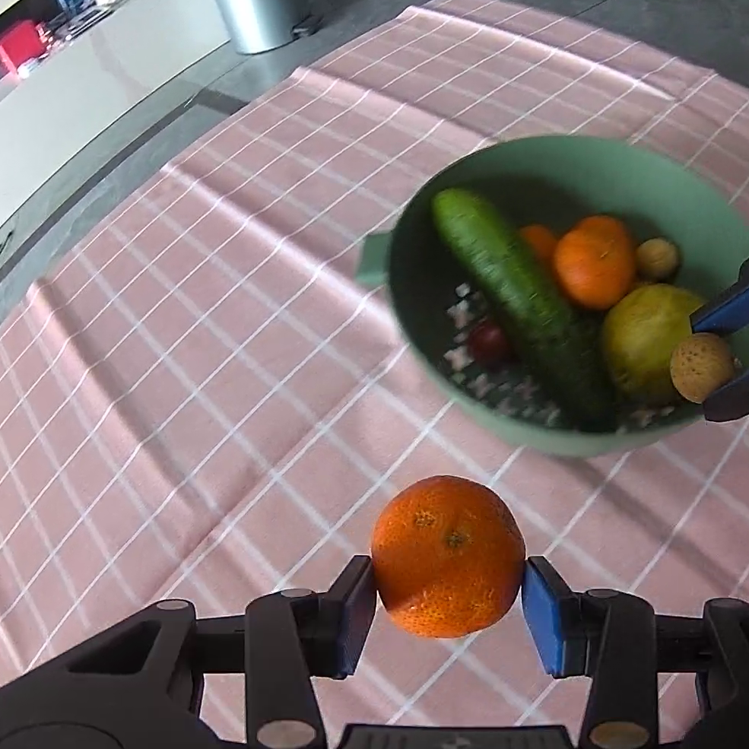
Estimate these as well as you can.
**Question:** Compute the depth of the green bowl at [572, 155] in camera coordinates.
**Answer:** About 30.6 centimeters.

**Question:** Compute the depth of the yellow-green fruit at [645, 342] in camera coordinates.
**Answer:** About 26.8 centimeters.

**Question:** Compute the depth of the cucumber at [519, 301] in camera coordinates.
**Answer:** About 28.1 centimeters.

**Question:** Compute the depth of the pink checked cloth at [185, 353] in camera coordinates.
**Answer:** About 35.8 centimeters.

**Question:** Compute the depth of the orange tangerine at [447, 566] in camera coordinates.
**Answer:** About 14.1 centimeters.

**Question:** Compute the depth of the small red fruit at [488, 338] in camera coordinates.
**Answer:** About 31.2 centimeters.

